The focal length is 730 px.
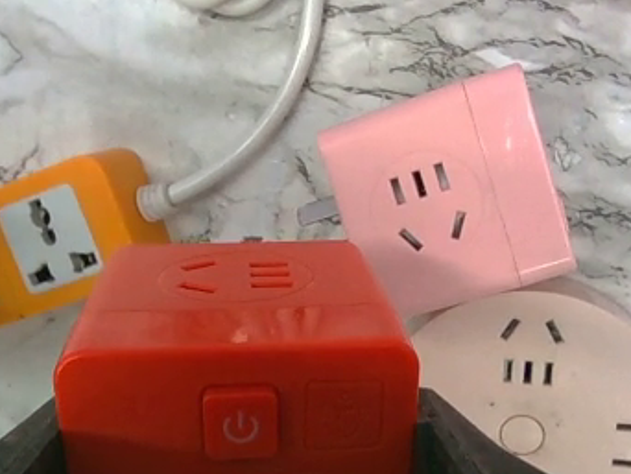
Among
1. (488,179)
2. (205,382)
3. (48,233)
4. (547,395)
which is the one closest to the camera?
(205,382)

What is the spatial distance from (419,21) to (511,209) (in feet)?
0.289

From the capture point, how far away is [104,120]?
0.935 ft

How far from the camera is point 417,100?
0.203 metres

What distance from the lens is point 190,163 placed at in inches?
11.04

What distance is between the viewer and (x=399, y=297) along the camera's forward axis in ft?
0.692

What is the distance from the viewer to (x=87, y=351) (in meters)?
0.109

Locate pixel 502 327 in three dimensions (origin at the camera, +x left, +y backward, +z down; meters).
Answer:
(-0.061, -0.236, 0.030)

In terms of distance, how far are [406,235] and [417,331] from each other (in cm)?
4.8

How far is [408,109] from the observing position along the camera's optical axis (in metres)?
0.203

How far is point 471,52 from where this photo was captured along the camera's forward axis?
25.5 centimetres

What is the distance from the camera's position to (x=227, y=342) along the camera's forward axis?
0.365 feet

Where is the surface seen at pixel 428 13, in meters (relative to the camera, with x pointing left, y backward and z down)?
(-0.038, -0.256, -0.075)

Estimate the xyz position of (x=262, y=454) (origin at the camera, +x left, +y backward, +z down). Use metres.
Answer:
(0.008, -0.113, 0.035)

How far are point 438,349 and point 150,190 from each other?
12.0 cm

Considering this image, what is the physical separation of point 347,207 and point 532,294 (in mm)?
70

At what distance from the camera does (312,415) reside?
0.114 m

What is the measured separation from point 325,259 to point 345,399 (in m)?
0.043

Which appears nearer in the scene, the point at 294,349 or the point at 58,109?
the point at 294,349

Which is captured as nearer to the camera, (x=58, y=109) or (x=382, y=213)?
(x=382, y=213)

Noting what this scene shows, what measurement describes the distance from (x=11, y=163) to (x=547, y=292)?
214mm

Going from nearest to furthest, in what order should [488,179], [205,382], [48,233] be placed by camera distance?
[205,382] < [488,179] < [48,233]

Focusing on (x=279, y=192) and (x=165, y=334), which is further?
(x=279, y=192)
